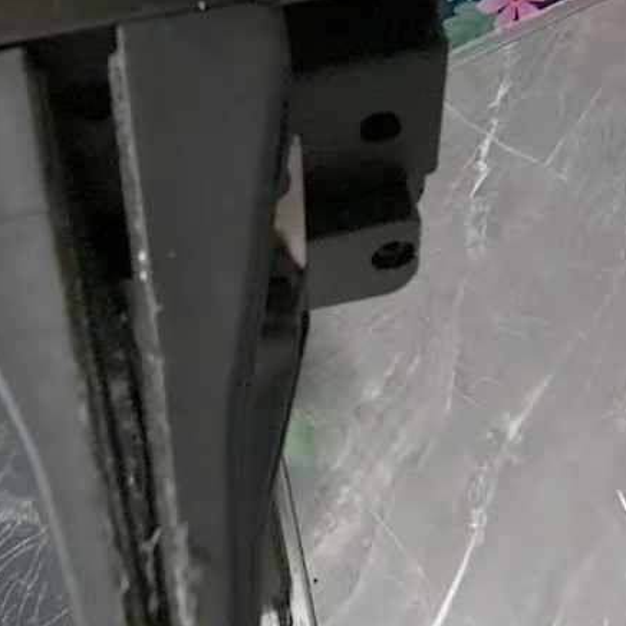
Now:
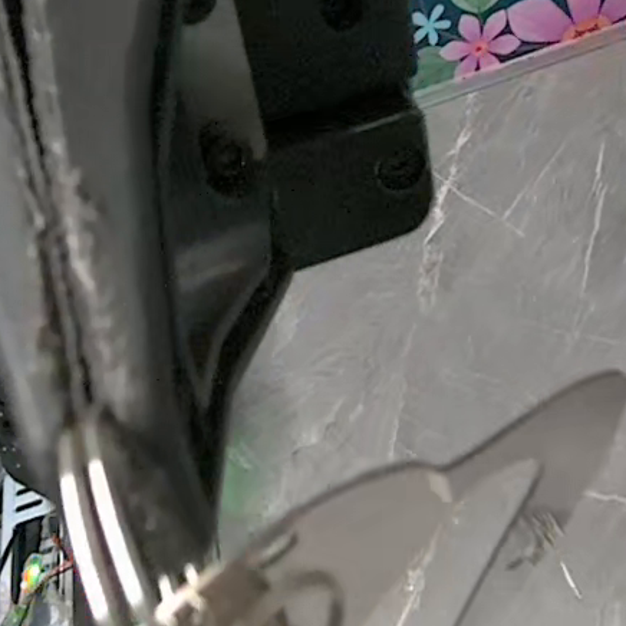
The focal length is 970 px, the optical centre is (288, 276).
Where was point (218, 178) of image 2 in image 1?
moved
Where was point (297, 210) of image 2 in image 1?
moved
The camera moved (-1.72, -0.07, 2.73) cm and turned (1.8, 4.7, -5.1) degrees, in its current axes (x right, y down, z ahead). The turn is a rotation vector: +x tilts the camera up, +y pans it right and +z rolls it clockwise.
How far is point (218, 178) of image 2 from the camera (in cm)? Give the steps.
Same point in image 1: it moved, so can't triangulate
Estimated depth ≈ 13.2 cm
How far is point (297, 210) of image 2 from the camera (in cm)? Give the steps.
Same point in image 1: it moved, so can't triangulate
Estimated depth ≈ 15.0 cm
